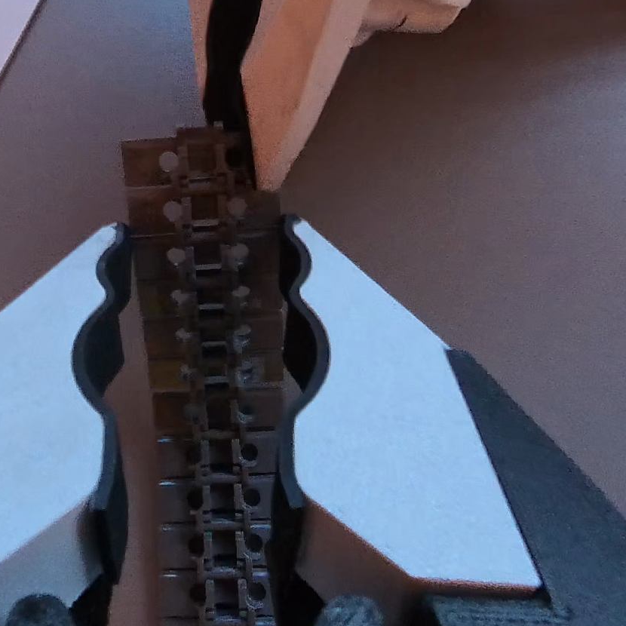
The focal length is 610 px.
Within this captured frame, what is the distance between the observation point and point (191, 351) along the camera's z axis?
149mm

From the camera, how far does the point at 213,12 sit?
13.8cm

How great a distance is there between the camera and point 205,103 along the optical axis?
0.465ft

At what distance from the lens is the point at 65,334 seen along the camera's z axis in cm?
9.2

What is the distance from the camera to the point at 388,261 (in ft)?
0.635

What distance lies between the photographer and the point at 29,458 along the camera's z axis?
7.2 cm

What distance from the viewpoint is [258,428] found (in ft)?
0.507

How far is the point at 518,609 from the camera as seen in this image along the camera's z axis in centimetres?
6.7

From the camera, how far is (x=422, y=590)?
6.7 cm
